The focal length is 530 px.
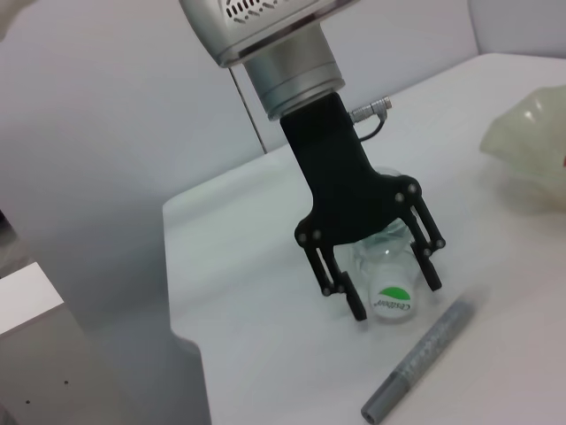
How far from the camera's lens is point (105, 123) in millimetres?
783

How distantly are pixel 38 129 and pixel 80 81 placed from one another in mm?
90

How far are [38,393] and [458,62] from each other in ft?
3.649

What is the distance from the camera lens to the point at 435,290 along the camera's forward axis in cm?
40.1

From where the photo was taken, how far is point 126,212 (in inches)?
32.88

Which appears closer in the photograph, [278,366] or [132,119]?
[278,366]

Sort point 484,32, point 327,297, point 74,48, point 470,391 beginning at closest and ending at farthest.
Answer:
1. point 470,391
2. point 327,297
3. point 74,48
4. point 484,32

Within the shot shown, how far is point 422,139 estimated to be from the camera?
674mm

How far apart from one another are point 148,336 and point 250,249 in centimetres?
43.1

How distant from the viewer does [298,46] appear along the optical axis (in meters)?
0.322

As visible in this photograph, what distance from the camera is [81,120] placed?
771 mm

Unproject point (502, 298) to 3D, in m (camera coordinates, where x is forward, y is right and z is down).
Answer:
(0.368, 0.146, 0.058)

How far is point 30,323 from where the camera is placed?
114.1cm

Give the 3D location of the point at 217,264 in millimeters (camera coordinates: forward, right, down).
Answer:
(580, -78, 55)

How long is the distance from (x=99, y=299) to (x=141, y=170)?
227 millimetres

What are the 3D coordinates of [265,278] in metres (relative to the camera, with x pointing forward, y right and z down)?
(0.513, -0.022, 0.062)

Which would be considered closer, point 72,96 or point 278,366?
point 278,366

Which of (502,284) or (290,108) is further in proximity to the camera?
(502,284)

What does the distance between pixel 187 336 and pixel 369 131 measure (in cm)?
42.9

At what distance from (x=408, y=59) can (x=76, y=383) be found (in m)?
0.987

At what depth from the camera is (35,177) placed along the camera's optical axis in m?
0.777

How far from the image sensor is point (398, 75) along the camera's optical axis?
2.938ft

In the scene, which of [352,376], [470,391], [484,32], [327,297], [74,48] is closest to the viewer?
[470,391]
